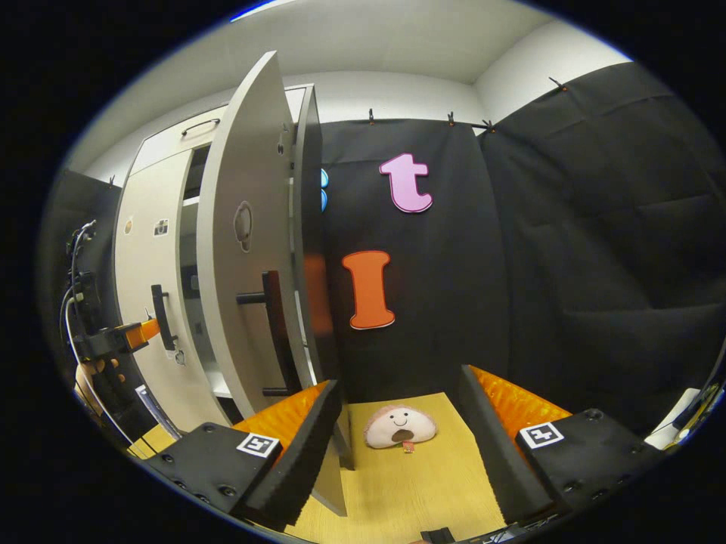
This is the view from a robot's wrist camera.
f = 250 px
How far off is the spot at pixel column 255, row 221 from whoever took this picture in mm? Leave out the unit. 258
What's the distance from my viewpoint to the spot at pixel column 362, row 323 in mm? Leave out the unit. 905
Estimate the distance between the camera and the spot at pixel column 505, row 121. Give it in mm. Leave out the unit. 783
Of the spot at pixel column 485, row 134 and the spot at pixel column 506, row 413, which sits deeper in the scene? spot at pixel column 485, row 134
